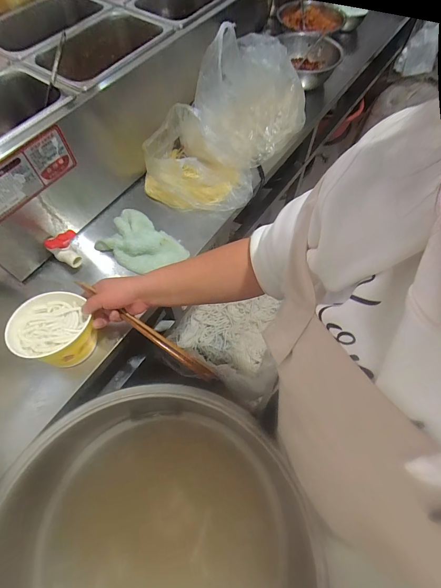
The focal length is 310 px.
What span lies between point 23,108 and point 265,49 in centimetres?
50.9

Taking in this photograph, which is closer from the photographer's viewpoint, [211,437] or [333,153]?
[211,437]

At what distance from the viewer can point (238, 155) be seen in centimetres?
70.0

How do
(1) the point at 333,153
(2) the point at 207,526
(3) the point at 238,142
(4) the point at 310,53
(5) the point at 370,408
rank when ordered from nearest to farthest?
(5) the point at 370,408, (2) the point at 207,526, (3) the point at 238,142, (4) the point at 310,53, (1) the point at 333,153

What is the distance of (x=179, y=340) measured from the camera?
3.187 feet

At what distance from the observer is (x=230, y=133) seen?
685mm

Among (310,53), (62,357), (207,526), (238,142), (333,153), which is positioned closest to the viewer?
(62,357)

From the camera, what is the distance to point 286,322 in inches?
10.97

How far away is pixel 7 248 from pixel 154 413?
1.352ft

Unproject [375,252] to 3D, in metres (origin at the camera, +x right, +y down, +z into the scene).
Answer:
(0.098, -0.026, 0.196)

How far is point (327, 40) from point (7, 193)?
2.990ft

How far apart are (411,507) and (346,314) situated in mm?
124

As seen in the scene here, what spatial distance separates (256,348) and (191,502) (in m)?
0.487

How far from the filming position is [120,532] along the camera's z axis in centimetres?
56.1

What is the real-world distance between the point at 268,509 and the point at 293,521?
4.6 centimetres

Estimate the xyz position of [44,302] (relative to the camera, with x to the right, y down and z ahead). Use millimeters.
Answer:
(-298, 14, 524)

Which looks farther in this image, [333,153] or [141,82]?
[333,153]

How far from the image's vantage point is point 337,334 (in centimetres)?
22.7

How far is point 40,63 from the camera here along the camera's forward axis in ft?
1.881

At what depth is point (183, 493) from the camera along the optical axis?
592mm

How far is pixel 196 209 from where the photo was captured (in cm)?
70.3

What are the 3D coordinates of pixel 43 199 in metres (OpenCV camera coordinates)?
(-0.317, -0.169, 0.554)

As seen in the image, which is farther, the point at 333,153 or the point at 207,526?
the point at 333,153
